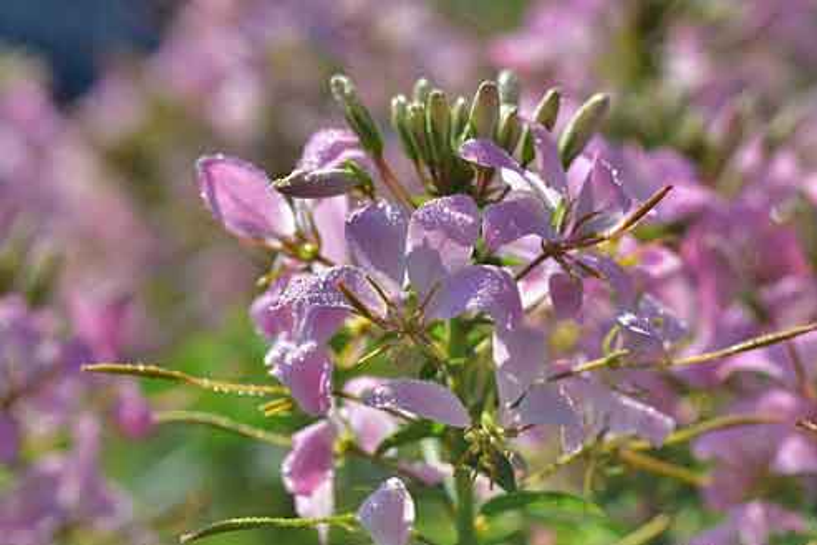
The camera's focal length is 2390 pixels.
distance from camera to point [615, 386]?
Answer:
43.1 centimetres
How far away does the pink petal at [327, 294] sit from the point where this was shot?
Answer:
39.1 centimetres
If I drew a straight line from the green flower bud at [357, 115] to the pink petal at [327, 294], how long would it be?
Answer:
4.8 centimetres
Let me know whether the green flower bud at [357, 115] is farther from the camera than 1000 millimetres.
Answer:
no
